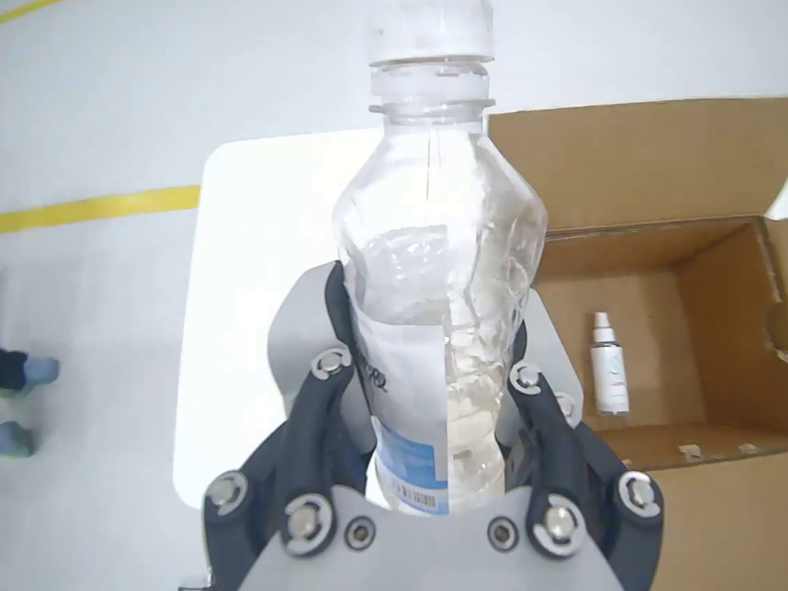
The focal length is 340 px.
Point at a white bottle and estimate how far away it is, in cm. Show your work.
Position in the image: (611, 390)
Endpoints: (602, 312), (614, 415)
Size in the image = sqrt((614 - 602)**2 + (415 - 312)**2) = 104 px
True size ~ 13.5 cm
Distance from the camera = focal length * true size / size in the image = 340 * 13.5 / 104 = 44.1 cm
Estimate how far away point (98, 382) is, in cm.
111.1
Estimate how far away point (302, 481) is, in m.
0.065
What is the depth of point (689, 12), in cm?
135.3
